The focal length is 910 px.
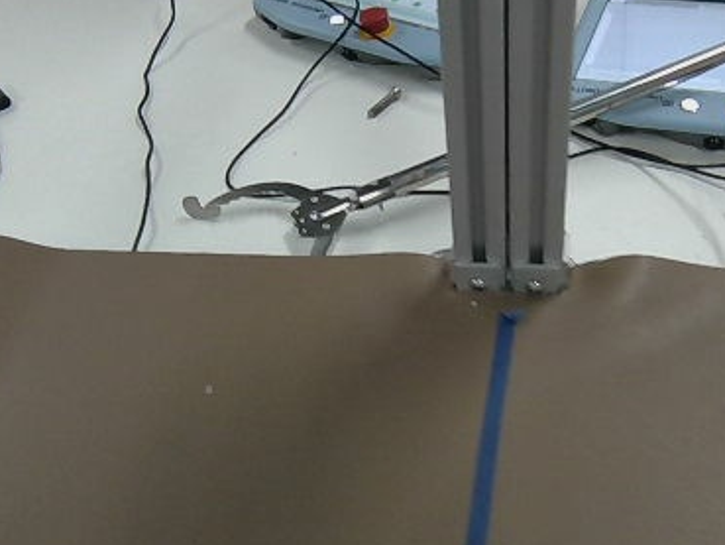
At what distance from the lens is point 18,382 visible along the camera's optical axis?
0.54 m

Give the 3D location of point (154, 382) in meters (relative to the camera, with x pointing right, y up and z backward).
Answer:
(-0.117, -0.062, -0.518)

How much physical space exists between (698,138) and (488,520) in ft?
1.25

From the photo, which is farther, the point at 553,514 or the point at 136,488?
the point at 136,488

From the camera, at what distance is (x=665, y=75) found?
635mm

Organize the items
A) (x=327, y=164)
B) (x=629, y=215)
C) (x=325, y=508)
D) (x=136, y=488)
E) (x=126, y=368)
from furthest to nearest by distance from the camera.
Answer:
(x=327, y=164) > (x=629, y=215) > (x=126, y=368) > (x=136, y=488) > (x=325, y=508)

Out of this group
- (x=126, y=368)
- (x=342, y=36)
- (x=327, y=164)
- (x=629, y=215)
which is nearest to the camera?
(x=126, y=368)

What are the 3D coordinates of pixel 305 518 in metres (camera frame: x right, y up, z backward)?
(-0.028, -0.122, -0.446)

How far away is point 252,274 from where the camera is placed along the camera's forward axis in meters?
0.56

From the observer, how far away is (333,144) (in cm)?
77.5

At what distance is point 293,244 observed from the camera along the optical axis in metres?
0.69

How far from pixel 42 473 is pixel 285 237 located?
261 millimetres

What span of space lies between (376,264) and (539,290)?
3.90 inches

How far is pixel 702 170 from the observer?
65.3 cm

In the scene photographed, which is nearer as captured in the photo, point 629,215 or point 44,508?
point 44,508

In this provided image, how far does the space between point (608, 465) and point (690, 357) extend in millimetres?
76

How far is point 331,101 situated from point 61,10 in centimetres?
35.8

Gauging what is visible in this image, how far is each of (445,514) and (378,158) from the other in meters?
0.39

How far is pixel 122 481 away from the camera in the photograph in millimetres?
481

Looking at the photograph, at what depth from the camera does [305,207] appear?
0.62 m

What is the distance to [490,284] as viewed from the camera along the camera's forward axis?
1.678 feet

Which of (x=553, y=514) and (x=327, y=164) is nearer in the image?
(x=553, y=514)

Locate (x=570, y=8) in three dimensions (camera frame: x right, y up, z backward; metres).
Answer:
(0.091, 0.115, -0.395)
